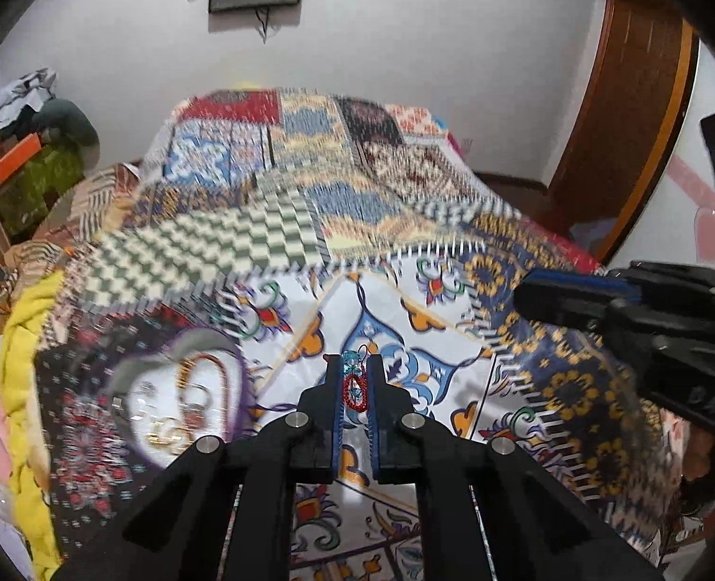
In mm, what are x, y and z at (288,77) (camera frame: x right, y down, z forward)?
(-324, -996, 1064)

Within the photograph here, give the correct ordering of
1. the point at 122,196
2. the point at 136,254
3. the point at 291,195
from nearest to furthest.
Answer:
the point at 136,254 < the point at 291,195 < the point at 122,196

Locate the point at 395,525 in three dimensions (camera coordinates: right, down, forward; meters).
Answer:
(0.022, 0.136, 0.126)

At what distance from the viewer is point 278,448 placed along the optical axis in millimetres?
68

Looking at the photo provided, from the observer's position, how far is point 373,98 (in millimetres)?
1242

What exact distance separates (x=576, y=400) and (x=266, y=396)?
21.4cm

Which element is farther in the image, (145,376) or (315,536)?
(145,376)

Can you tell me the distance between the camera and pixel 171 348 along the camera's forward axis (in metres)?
0.161

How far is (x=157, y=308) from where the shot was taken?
200 millimetres

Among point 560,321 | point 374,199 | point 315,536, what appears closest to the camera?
point 560,321

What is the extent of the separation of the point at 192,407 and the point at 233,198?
35.1cm

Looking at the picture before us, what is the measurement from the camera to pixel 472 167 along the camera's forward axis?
1699 millimetres

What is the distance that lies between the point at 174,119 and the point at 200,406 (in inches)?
25.70

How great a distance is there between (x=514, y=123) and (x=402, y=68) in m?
0.866

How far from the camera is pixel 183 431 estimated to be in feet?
0.427

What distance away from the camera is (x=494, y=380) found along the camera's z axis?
0.199 m

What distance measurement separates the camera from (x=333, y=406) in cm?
8.8

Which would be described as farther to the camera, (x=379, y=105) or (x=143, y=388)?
(x=379, y=105)

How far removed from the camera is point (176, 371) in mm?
153

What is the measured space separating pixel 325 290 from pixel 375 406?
134 mm

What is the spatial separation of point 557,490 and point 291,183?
416 millimetres

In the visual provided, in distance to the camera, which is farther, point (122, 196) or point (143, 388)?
point (122, 196)

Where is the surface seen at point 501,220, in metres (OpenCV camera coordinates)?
(0.175, -0.086, 0.317)
